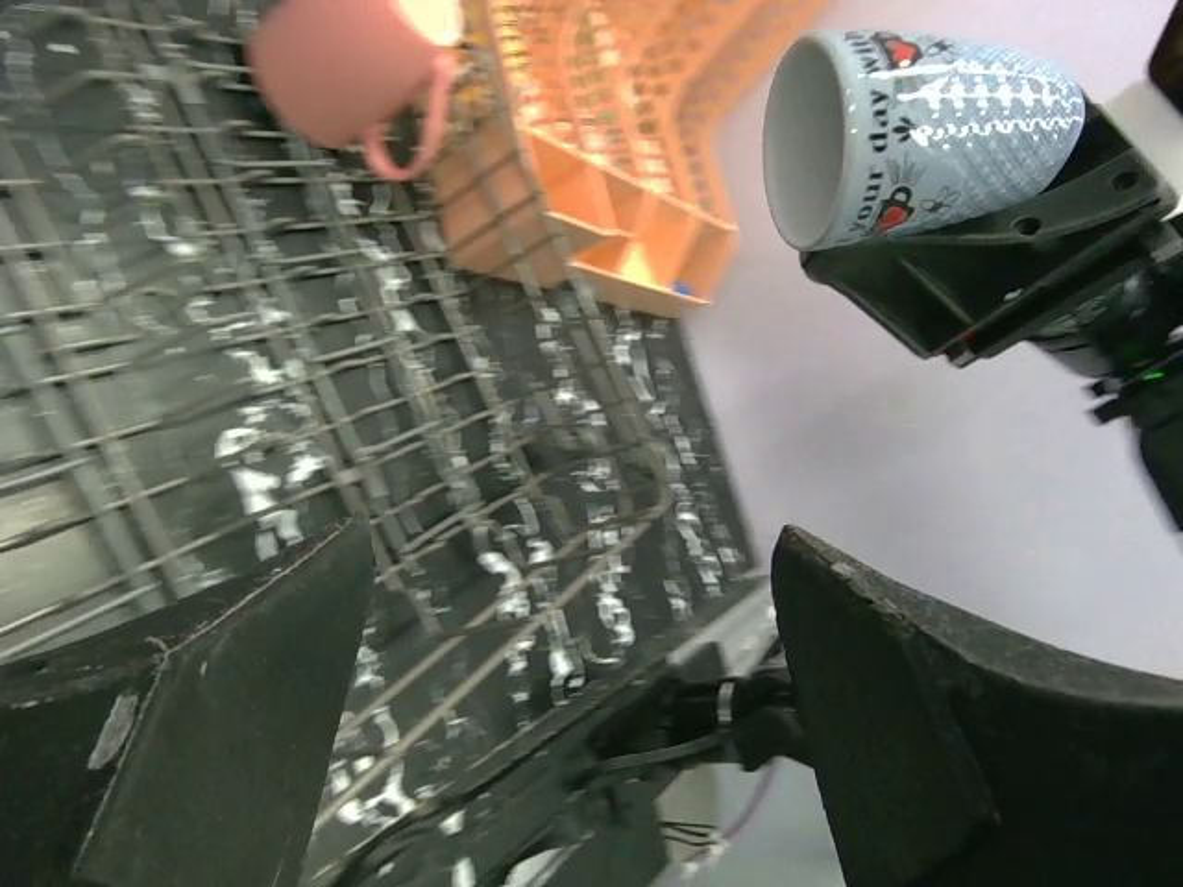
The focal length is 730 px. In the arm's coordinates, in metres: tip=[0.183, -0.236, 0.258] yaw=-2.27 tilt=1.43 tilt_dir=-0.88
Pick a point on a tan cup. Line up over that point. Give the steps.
Tan cup: at (339, 65)
Going straight down, the gripper lands at: (105, 667)
Offset right in the picture: about 0.005 m
Offset up in the picture: about 0.317 m
Picture right, in the arm's axes = (cos(yaw), sin(yaw)) = (cos(-2.27), sin(-2.27)) = (-0.644, -0.765)
Picture up, in the arm's axes = (-sin(yaw), cos(yaw)) = (0.765, -0.644)
Move = offset right * picture right + offset up * picture up = 0.005 * (-0.644, -0.765) + 0.317 * (0.765, -0.644) = (0.239, -0.208) m
Goal = tip + move = (0.183, -0.236) + (0.239, -0.208) = (0.422, -0.444) m
Distance to move = sqrt(0.239^2 + (-0.208)^2) = 0.317 m
Lined up before the move (within 0.02 m)? 0.317 >= 0.02, so no
